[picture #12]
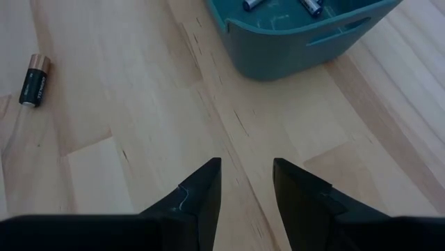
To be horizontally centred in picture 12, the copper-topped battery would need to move right.
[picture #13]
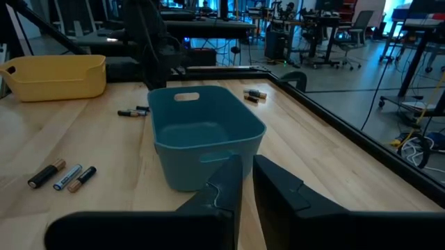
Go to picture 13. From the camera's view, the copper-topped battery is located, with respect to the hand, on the left.
